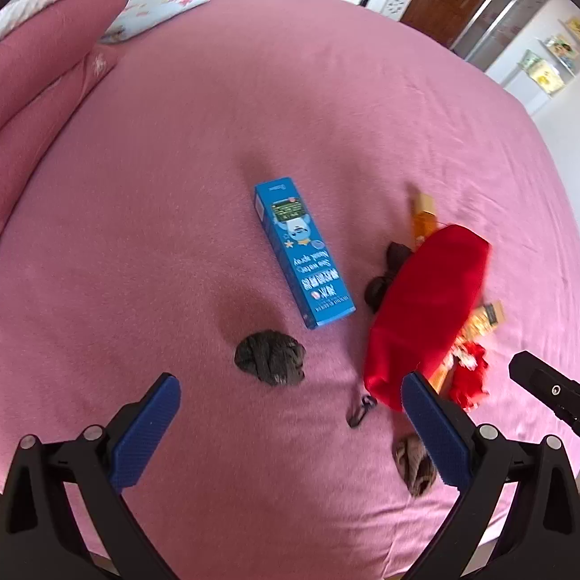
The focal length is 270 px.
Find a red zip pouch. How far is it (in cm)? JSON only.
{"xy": [418, 312], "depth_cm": 24.6}
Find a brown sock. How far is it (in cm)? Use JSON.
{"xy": [415, 464], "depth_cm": 26.1}
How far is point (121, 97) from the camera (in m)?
0.321
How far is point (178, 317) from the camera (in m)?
0.275
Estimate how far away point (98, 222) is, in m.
0.276
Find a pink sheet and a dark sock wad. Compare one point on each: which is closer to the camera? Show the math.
Pink sheet: pixel (155, 222), depth ≈ 29.3 cm
Dark sock wad: pixel (270, 357), depth ≈ 24.6 cm
Comparison: 24.6 < 29.3
Closer to the camera: dark sock wad
